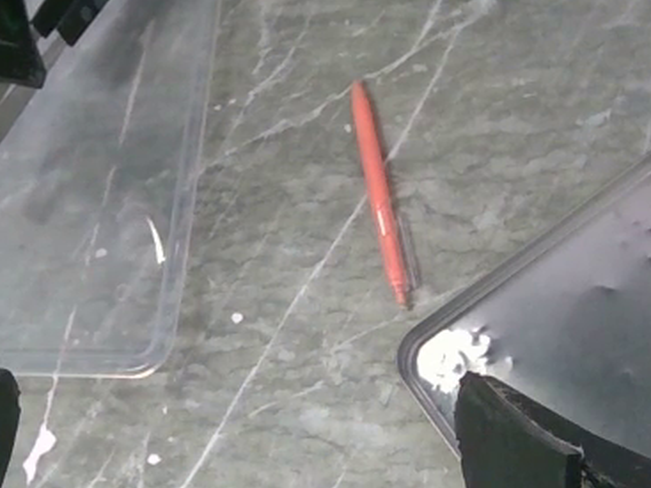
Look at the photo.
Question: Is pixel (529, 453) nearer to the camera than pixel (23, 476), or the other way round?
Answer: pixel (529, 453)

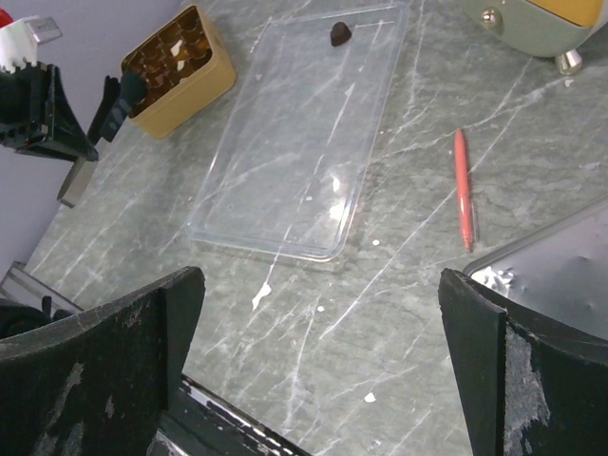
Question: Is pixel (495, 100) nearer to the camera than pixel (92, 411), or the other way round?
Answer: pixel (92, 411)

